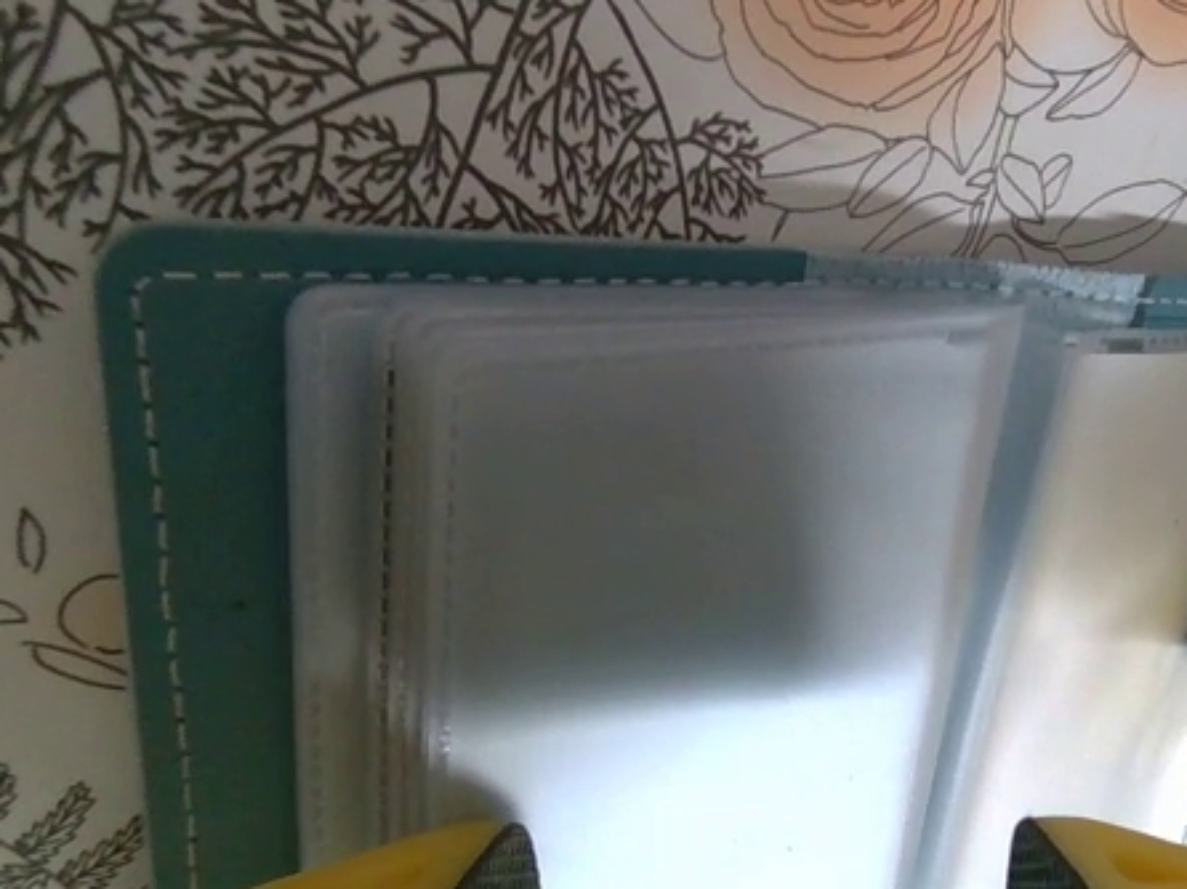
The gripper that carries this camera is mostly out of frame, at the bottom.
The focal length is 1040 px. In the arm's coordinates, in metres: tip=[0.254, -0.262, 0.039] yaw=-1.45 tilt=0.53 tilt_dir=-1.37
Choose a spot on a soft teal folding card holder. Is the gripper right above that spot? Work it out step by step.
Soft teal folding card holder: pixel (192, 645)
Where the gripper would land: (706, 789)
Gap right in the image ≈ -0.040 m
Gap up in the image ≈ 0.024 m
Image right, in the arm's axes = (cos(yaw), sin(yaw)) = (cos(-1.45), sin(-1.45)) = (0.121, -0.993)
Image up, in the arm's axes = (-sin(yaw), cos(yaw)) = (0.993, 0.121)
Move = gap right × image right + gap up × image up = -0.040 × (0.121, -0.993) + 0.024 × (0.993, 0.121) = (0.019, 0.043) m
Target = tip + move = (0.254, -0.262) + (0.019, 0.043) = (0.273, -0.219) m
Distance to move = √(0.019² + 0.043²) = 0.047 m
Lined up (within 0.02 m)? 0.047 ≥ 0.02, so no
